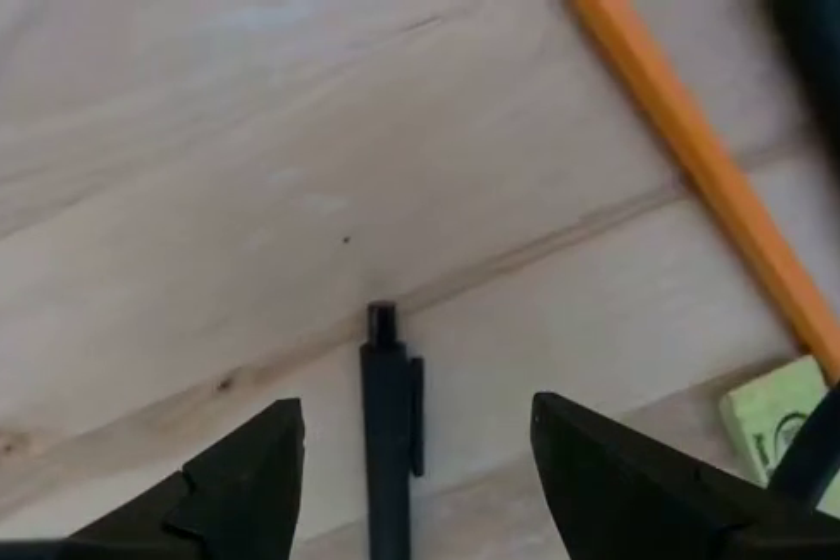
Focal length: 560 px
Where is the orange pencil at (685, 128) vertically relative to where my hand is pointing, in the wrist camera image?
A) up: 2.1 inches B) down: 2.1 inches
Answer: A)
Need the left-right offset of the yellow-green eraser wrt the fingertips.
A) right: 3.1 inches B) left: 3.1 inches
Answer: A)
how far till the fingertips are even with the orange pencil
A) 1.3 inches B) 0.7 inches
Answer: B)
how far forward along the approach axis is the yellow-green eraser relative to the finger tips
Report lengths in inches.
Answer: 0.4 inches
